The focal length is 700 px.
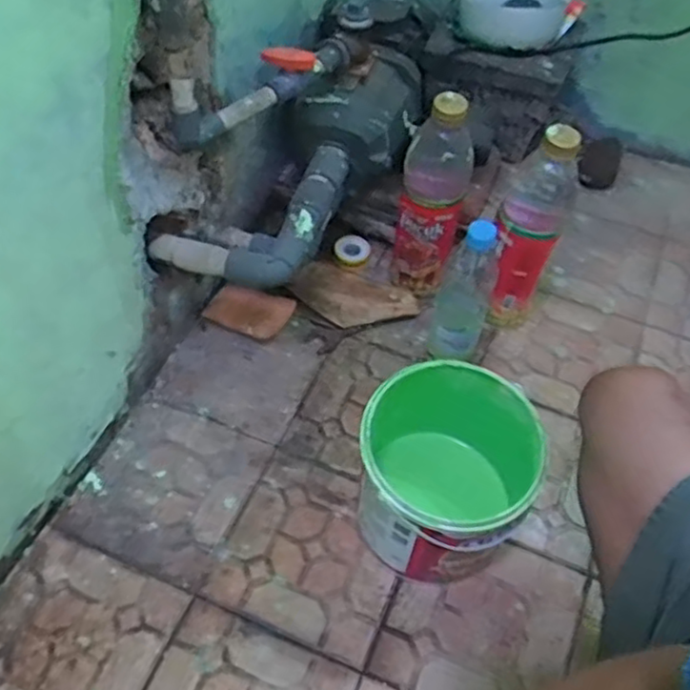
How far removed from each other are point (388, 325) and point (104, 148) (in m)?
0.475

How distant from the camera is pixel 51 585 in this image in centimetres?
77.4

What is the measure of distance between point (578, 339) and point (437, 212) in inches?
11.75

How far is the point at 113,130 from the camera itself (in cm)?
66.9

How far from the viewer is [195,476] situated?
854 mm

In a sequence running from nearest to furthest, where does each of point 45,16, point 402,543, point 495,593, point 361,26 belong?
point 45,16
point 402,543
point 495,593
point 361,26

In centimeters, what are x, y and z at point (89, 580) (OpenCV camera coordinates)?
(-28.4, 26.2, 77.5)

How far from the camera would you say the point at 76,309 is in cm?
73.1

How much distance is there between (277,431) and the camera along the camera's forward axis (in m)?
0.899

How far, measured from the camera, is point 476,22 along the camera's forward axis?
3.318 ft

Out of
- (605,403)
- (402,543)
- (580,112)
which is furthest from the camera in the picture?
(580,112)

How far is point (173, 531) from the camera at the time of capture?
32.19 inches

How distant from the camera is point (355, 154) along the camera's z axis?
0.942m

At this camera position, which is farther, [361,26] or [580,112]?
[580,112]

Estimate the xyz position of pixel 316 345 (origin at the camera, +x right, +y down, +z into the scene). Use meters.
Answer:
(-0.039, 0.001, 0.978)

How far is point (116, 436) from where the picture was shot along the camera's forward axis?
88.0 cm

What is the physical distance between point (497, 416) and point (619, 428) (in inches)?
6.40

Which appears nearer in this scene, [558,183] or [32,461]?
[32,461]

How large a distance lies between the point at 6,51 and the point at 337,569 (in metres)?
0.604

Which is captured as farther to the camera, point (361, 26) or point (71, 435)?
point (361, 26)

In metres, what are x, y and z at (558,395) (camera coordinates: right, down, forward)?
(0.292, 0.069, 0.956)

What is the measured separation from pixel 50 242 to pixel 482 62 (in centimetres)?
67.8

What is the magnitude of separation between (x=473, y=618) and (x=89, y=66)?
67.9cm
